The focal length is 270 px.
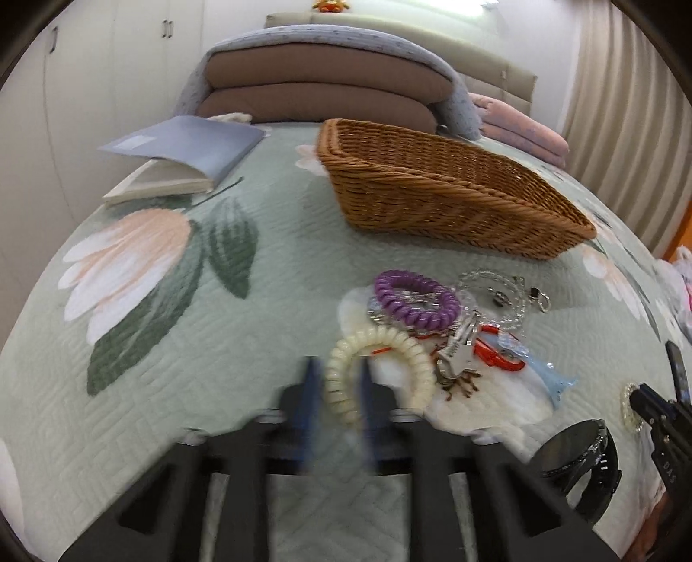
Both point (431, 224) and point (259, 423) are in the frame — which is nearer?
point (259, 423)

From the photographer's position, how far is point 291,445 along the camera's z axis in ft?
0.236

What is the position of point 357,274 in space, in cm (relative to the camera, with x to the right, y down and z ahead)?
(1.1, -1.4, 17.8)

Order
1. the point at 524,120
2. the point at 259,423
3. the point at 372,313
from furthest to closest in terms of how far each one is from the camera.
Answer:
1. the point at 524,120
2. the point at 372,313
3. the point at 259,423

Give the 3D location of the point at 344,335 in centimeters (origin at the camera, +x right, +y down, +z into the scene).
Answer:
(0.2, 2.1, 14.3)

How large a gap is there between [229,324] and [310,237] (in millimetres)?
95

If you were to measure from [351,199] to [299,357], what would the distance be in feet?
0.374

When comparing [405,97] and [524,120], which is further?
[524,120]

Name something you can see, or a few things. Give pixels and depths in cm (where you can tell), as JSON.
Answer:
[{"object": "book", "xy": [186, 151], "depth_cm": 24.6}, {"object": "silver clip", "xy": [461, 350], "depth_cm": 12.7}, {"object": "purple coil", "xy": [415, 298], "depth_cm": 15.4}, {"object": "clear bead chain", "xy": [498, 290]}, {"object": "red band", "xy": [498, 355]}, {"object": "blue fish clip", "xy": [549, 381], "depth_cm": 12.0}]

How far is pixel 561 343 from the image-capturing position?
0.151 m

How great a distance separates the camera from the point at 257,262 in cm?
17.7

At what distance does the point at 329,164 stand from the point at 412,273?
3.39 inches

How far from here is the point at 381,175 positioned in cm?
14.5

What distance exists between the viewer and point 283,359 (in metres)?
0.130

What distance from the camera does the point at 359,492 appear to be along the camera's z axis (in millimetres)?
89

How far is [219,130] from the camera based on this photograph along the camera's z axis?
1.111 ft

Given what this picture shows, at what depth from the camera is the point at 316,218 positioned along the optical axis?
222 millimetres

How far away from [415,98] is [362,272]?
642 millimetres
